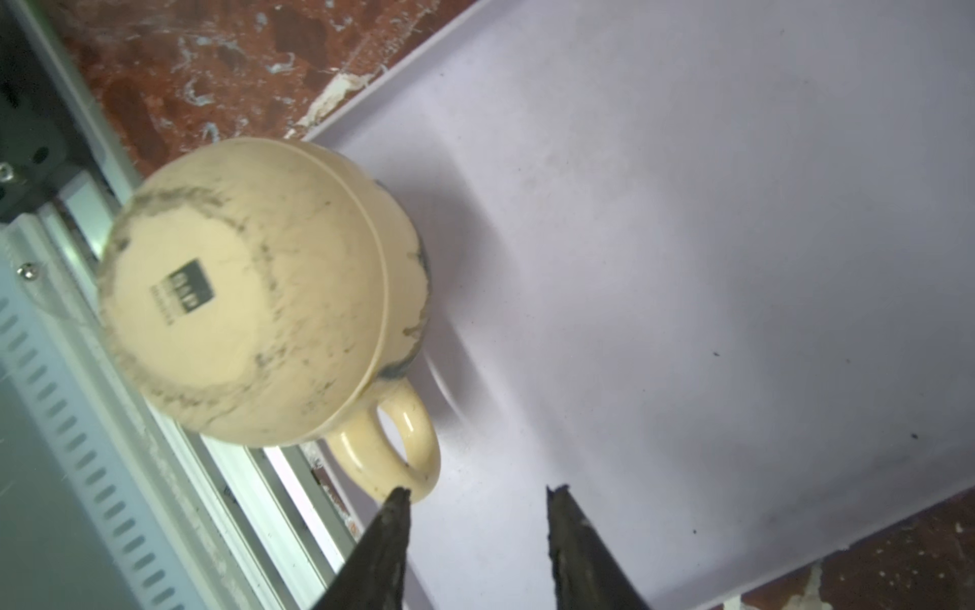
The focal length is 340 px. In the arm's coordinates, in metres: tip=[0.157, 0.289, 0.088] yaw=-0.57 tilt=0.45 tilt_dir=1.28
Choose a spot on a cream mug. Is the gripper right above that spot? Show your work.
Cream mug: pixel (265, 278)
Where the gripper would land: (492, 408)
Error right in the image: about -0.052 m
Error up in the image: about 0.058 m
Image right, in the arm's axes = (cos(yaw), sin(yaw)) = (cos(-0.57), sin(-0.57)) = (0.842, -0.540)
Image up, in the arm's axes = (-sin(yaw), cos(yaw)) = (0.540, 0.842)
Move = error right * image right + error up * image up = -0.052 * (0.842, -0.540) + 0.058 * (0.540, 0.842) = (-0.012, 0.077) m
Target = tip + move = (0.157, 0.289) + (-0.012, 0.077) = (0.145, 0.366) m
Distance to move = sqrt((-0.012)^2 + 0.077^2) = 0.078 m
Lined up (within 0.02 m)? 0.078 >= 0.02, so no
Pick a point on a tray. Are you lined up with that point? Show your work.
Tray: pixel (682, 183)
Where the gripper would land: (492, 408)
Error right in the image: about 0.087 m
Error up in the image: about 0.101 m
Image right, in the arm's axes = (cos(yaw), sin(yaw)) = (cos(-0.57), sin(-0.57)) = (0.842, -0.540)
Image up, in the arm's axes = (-sin(yaw), cos(yaw)) = (0.540, 0.842)
Move = error right * image right + error up * image up = 0.087 * (0.842, -0.540) + 0.101 * (0.540, 0.842) = (0.128, 0.038) m
Target = tip + move = (0.157, 0.289) + (0.128, 0.038) = (0.285, 0.327) m
Distance to move = sqrt(0.128^2 + 0.038^2) = 0.134 m
Lined up (within 0.02 m)? 0.134 >= 0.02, so no
